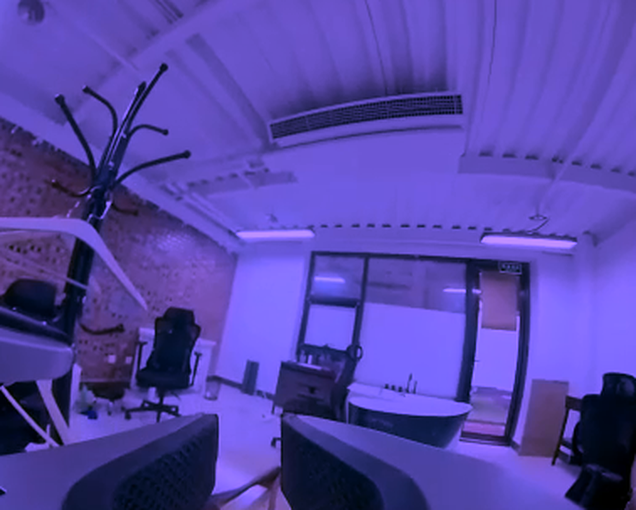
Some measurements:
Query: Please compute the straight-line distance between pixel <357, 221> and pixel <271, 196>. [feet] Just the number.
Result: 5.3
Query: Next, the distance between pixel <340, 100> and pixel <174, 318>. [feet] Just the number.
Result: 10.3
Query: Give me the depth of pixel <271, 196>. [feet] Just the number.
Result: 13.9
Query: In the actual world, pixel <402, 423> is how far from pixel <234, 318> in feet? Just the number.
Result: 12.6
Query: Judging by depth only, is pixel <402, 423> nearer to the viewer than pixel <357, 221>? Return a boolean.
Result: true
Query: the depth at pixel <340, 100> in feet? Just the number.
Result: 7.9
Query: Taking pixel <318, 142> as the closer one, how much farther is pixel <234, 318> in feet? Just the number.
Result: 9.0
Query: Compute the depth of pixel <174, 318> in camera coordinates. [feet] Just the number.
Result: 9.4
